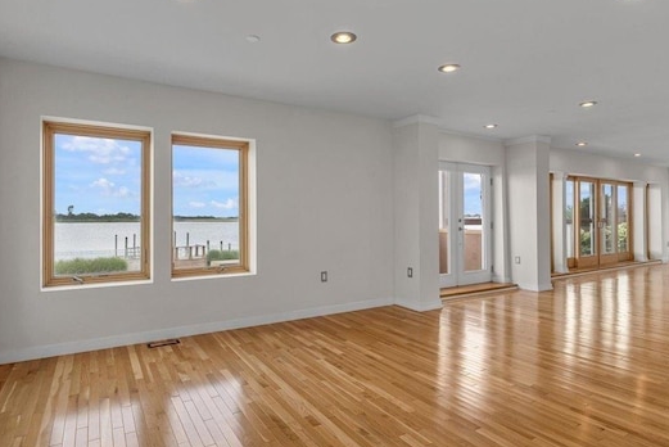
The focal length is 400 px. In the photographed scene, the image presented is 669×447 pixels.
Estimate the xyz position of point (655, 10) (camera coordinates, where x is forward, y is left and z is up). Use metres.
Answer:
(2.68, -2.11, 1.40)

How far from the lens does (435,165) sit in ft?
18.4

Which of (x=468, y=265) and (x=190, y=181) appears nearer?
(x=190, y=181)

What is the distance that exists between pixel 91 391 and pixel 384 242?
12.7ft

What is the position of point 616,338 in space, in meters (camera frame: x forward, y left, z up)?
(4.20, -2.87, -1.17)

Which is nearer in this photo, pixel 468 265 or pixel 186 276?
pixel 186 276

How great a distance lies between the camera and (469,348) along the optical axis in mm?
3871

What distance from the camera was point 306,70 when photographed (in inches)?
147

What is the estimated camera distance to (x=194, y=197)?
14.7ft

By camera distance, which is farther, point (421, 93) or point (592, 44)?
point (421, 93)

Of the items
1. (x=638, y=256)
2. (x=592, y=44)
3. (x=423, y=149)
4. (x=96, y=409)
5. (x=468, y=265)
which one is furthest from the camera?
(x=638, y=256)

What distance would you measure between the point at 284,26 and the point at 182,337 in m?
3.14

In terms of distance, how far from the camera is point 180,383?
303cm

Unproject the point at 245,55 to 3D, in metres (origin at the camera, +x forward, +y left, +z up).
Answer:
(3.39, 0.76, 1.43)

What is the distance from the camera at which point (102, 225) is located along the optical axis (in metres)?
3.95

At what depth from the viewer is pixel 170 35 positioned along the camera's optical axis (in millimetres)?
2993

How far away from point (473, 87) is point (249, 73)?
232 centimetres

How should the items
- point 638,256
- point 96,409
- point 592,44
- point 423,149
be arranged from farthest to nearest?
1. point 638,256
2. point 423,149
3. point 592,44
4. point 96,409

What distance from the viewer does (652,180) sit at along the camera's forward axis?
10575 millimetres

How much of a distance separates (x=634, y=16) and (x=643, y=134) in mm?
5040

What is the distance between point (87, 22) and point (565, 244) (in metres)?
8.71

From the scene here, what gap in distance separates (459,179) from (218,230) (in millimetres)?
4170

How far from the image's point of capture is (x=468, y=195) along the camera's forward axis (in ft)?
23.1
